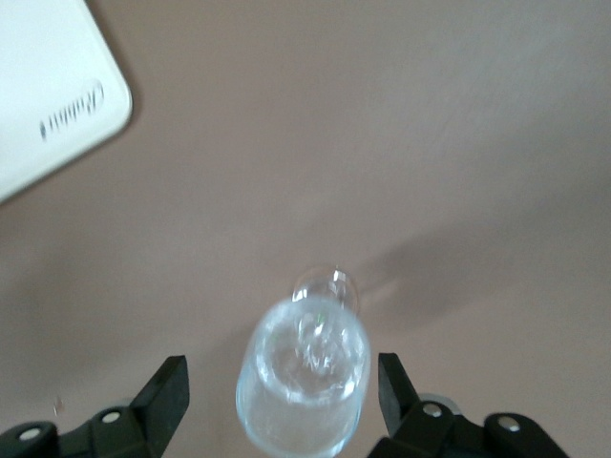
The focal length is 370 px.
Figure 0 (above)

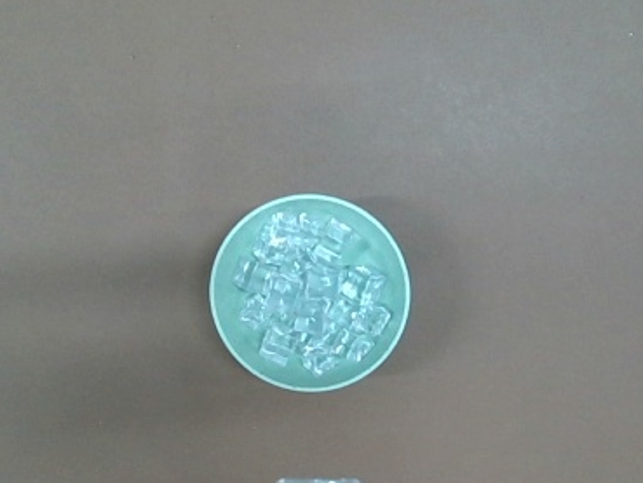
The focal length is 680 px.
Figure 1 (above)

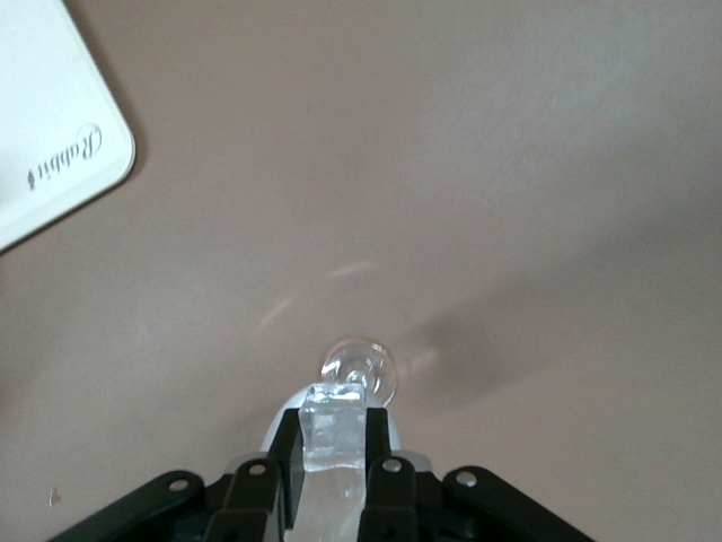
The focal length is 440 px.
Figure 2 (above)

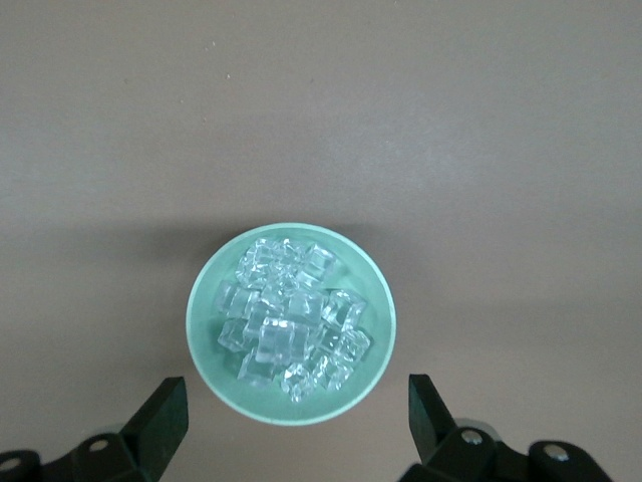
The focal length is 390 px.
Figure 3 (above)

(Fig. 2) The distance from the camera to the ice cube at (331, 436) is 14.3 centimeters.
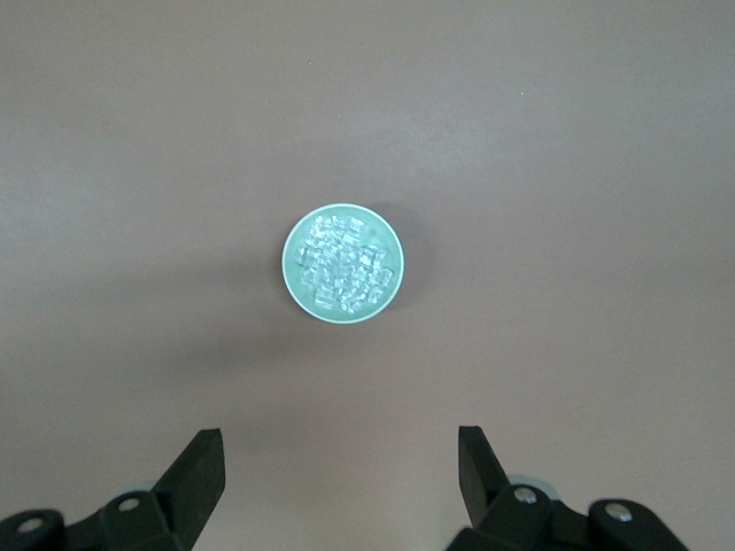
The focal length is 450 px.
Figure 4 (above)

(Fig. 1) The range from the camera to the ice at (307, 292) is 48.1 centimeters.
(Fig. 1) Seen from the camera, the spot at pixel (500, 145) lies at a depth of 48.6 centimeters.
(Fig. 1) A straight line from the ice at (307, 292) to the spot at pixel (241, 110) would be 13.8 centimeters long.
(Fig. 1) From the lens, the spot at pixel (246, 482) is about 52.3 centimeters away.
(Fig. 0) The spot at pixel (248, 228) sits 38.3 centimeters from the camera.
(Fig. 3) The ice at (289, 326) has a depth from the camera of 27.7 centimeters.
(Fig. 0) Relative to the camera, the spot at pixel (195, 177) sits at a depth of 38.6 centimeters.
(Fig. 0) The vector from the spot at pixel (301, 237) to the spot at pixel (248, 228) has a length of 5.5 centimeters.
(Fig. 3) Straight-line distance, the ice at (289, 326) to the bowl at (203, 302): 6.2 centimeters.
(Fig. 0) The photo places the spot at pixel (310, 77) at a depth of 36.4 centimeters.
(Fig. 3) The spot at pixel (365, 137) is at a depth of 28.7 centimeters.
